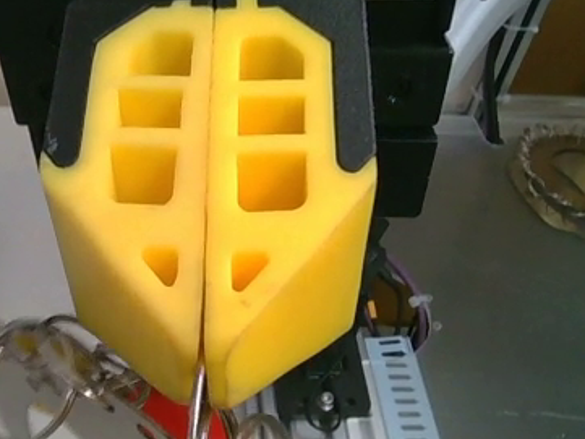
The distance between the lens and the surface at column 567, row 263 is 64.4 centimetres.
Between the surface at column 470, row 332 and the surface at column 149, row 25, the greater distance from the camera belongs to the surface at column 470, row 332.
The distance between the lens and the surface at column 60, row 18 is 12.8 centimetres.
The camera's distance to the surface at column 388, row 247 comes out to 62.3 centimetres.
